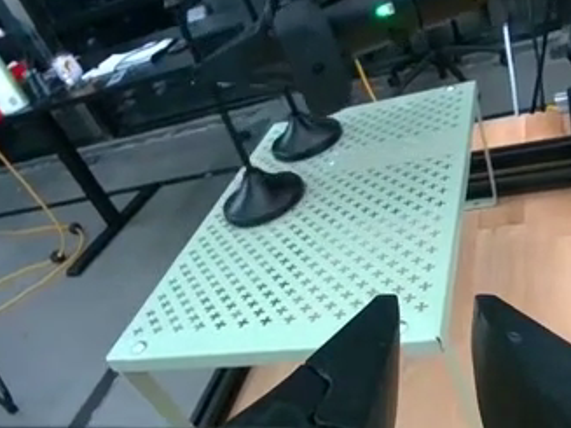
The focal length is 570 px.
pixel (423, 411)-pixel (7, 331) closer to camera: pixel (423, 411)
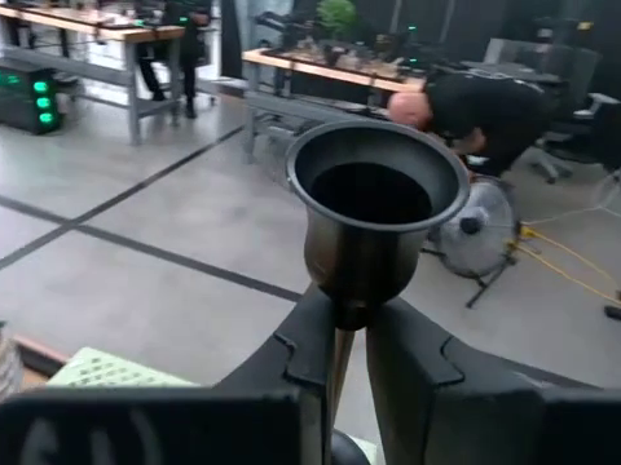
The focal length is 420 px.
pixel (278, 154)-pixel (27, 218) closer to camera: pixel (27, 218)
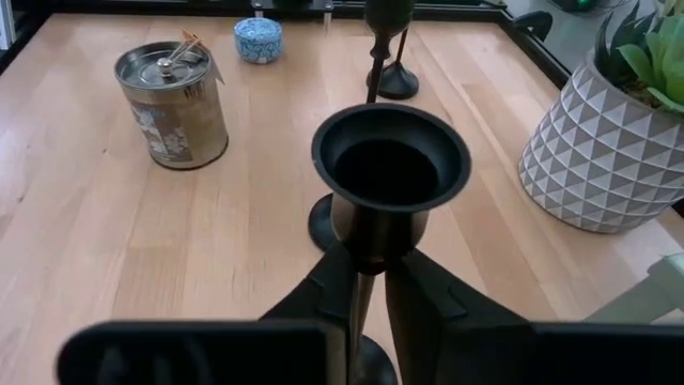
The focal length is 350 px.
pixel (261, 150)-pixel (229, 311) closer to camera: pixel (229, 311)
